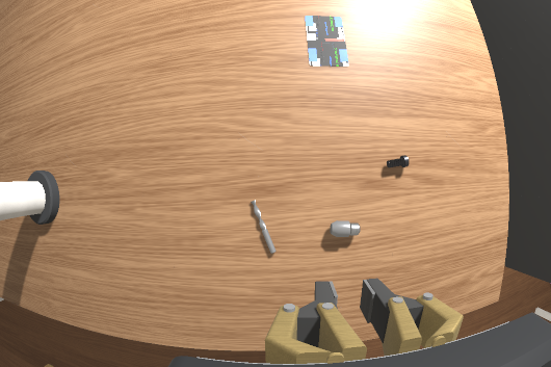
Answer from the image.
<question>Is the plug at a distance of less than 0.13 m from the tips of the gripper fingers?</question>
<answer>no</answer>
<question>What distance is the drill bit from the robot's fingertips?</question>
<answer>0.194 m.</answer>
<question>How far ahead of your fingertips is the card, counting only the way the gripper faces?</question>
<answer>0.209 m along the approach axis.</answer>
